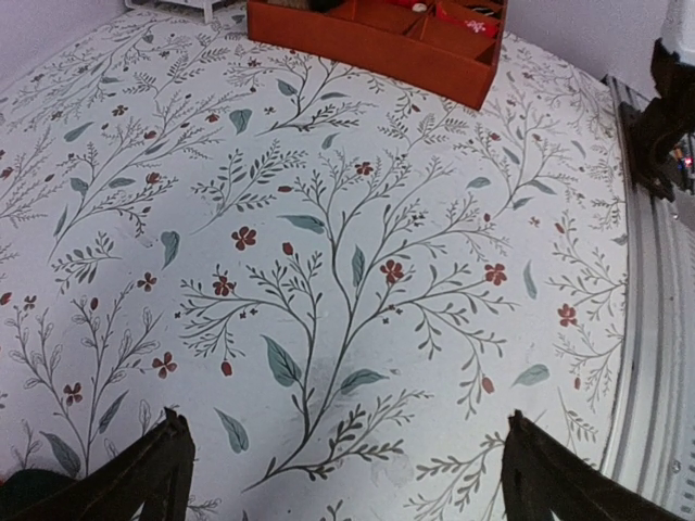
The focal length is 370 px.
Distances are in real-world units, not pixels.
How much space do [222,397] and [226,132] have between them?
0.203m

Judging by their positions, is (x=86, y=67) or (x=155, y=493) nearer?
(x=155, y=493)

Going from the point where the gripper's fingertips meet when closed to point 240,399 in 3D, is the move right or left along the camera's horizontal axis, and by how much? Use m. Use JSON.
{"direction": "left", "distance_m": 0.054}

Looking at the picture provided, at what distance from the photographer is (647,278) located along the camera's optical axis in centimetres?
25.4

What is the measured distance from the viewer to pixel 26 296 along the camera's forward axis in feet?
0.611

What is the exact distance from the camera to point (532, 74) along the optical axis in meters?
0.411

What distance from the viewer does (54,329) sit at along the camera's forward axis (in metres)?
0.180

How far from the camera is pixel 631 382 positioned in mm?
203

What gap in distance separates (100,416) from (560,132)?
1.543 ft

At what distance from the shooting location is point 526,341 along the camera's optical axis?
8.40 inches

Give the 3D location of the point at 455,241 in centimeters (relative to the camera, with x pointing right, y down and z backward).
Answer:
(7.7, -1.0, -24.7)

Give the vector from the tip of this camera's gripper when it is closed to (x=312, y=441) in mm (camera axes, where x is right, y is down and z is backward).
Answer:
(-17, 43, -78)

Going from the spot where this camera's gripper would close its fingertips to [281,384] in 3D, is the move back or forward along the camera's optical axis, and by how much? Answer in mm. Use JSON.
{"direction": "forward", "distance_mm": 92}

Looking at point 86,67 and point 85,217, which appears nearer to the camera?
point 85,217

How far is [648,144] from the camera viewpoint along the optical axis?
33.1 centimetres

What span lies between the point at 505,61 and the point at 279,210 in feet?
1.268

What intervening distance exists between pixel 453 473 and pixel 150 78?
420mm

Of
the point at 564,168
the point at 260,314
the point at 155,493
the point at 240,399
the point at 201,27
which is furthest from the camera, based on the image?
the point at 201,27

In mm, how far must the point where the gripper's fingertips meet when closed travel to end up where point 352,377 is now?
100

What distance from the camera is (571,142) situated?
0.338 m

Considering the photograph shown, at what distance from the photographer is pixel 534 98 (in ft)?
1.229

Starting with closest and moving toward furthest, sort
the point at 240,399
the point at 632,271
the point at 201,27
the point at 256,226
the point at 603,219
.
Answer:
1. the point at 240,399
2. the point at 256,226
3. the point at 632,271
4. the point at 603,219
5. the point at 201,27

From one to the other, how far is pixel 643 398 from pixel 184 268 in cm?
33.3

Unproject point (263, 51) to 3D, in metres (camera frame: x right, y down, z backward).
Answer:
(-0.087, -0.220, -0.353)

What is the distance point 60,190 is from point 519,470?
332 millimetres

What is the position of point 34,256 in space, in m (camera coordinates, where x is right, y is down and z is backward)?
(-0.222, 0.001, -0.202)
